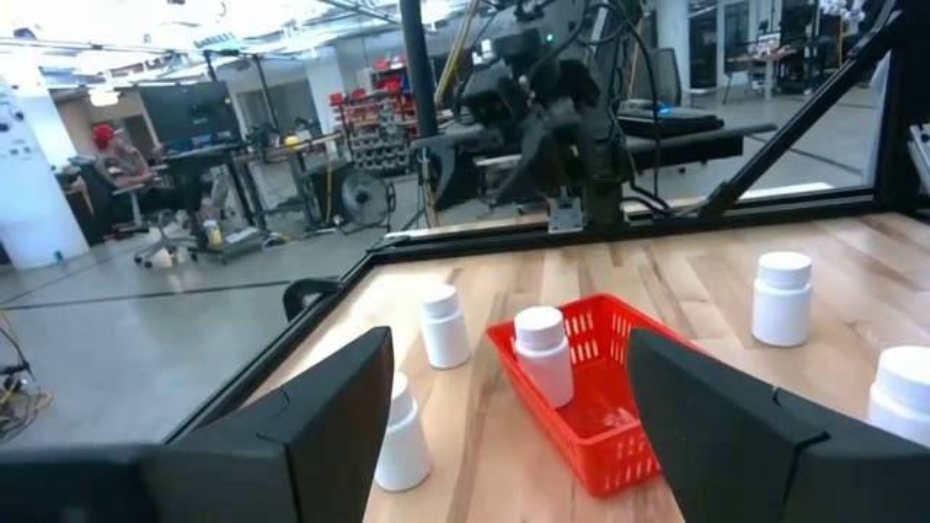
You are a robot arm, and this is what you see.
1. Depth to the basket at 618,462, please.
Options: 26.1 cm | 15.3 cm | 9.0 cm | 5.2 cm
26.1 cm
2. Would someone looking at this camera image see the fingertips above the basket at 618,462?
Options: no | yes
yes
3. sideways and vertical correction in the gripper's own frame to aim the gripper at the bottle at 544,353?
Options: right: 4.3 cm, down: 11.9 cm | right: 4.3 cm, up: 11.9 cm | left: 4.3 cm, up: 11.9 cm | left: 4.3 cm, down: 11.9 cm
right: 4.3 cm, down: 11.9 cm
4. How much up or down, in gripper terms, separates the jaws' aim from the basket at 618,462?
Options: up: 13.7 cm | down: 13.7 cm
down: 13.7 cm
